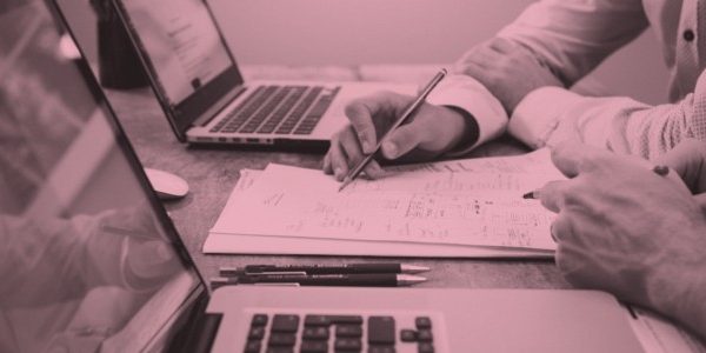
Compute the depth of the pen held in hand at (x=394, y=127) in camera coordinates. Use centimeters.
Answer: 71.6 centimeters
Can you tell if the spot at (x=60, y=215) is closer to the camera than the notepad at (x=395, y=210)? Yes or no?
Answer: Yes
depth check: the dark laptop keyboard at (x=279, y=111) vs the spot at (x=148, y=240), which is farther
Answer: The dark laptop keyboard at (x=279, y=111)
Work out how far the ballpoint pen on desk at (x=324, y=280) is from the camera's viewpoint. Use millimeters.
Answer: 551 millimeters
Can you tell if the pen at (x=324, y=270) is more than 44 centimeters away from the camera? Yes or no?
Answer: Yes
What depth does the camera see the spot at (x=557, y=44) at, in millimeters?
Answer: 945 millimeters
